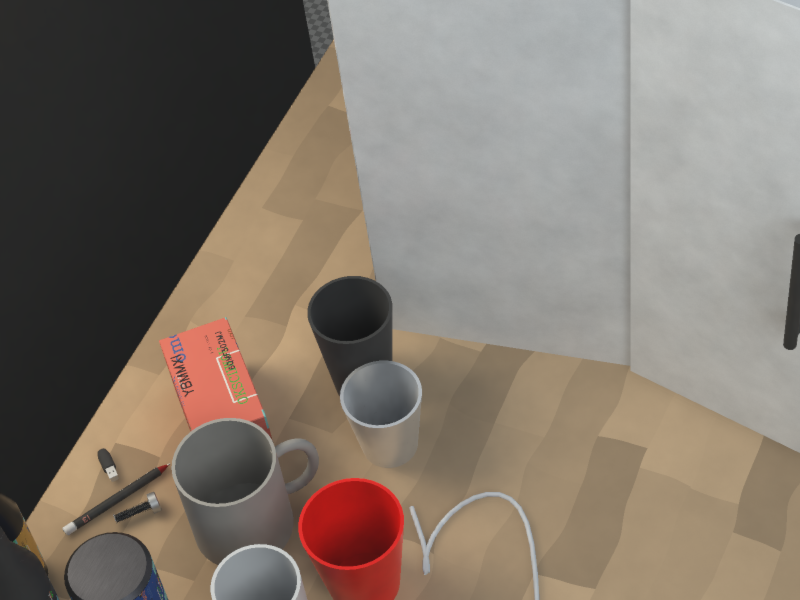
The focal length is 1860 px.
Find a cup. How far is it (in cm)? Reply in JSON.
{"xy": [351, 320], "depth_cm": 173.8}
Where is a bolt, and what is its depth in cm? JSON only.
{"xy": [140, 508], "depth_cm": 169.0}
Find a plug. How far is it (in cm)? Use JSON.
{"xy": [107, 464], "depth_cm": 172.4}
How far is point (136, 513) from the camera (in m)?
1.691
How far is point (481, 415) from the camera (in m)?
1.731
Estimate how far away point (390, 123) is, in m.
1.565
